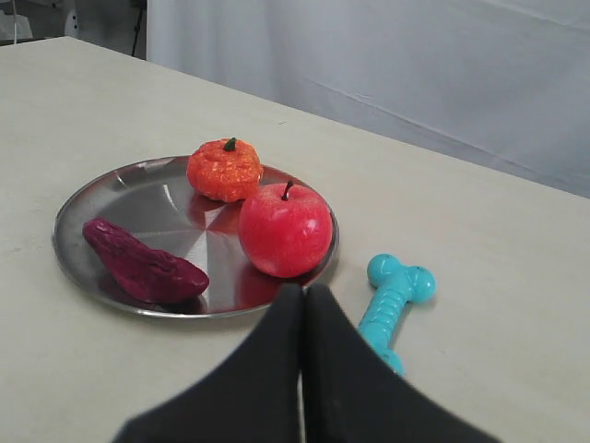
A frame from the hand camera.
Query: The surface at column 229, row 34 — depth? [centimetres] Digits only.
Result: 125.6
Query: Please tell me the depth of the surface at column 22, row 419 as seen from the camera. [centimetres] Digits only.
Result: 27.6
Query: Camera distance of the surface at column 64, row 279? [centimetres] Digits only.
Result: 37.9
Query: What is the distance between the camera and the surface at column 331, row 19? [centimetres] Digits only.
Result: 110.8
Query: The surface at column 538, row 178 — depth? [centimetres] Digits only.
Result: 100.5
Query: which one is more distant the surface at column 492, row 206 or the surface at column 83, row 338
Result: surface at column 492, row 206
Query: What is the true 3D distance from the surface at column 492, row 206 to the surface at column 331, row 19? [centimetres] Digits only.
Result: 71.9
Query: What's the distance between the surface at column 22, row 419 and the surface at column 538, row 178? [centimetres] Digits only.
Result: 102.7
